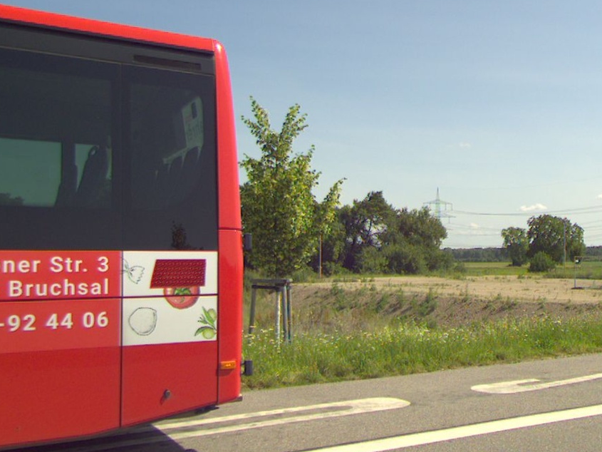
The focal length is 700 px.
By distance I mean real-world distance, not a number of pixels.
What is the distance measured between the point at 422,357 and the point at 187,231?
538cm

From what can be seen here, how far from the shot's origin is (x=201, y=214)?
501cm

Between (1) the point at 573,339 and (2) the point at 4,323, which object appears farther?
(1) the point at 573,339

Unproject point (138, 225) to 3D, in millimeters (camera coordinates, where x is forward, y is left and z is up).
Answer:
(4852, 1073, 2)

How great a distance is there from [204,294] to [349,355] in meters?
4.53

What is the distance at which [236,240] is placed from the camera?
5210 mm

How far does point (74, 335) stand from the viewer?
462 centimetres

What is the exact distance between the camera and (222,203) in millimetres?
5105

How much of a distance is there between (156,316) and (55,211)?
91 cm

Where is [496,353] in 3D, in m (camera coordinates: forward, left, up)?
(9.94, -2.85, -1.78)

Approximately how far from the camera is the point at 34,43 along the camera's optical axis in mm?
4664

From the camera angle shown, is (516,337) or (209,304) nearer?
(209,304)

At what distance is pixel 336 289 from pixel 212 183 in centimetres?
4013

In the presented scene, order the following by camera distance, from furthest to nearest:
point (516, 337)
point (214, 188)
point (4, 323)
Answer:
point (516, 337) → point (214, 188) → point (4, 323)

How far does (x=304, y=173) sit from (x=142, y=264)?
22.1 ft

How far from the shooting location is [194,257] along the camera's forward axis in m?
5.03

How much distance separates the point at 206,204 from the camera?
16.3 feet

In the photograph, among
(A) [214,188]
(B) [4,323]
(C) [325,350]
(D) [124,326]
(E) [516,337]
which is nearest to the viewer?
(B) [4,323]

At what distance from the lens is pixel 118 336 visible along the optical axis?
4.76 m

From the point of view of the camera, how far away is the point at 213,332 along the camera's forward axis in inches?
198

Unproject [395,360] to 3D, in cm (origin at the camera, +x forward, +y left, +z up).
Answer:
(934, -128, -174)

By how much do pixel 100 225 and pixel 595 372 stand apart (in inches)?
230

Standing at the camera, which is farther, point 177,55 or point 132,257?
point 177,55
